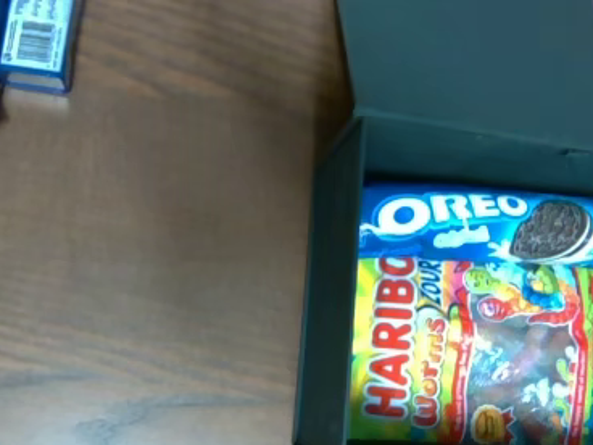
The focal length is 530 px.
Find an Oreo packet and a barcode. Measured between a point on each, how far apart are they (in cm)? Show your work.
Oreo packet: at (435, 223), depth ≈ 30.2 cm
Barcode: at (39, 33), depth ≈ 31.1 cm
Gap in the image plane ≈ 26.0 cm
Depth gap = 31.1 - 30.2 = 0.9 cm
Total distance = √(gap in the image plane² + depth gap²) = √(26.0² + 0.9²) = 26.0 cm
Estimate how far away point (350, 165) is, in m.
0.277
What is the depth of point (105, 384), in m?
0.313
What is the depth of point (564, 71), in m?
0.319
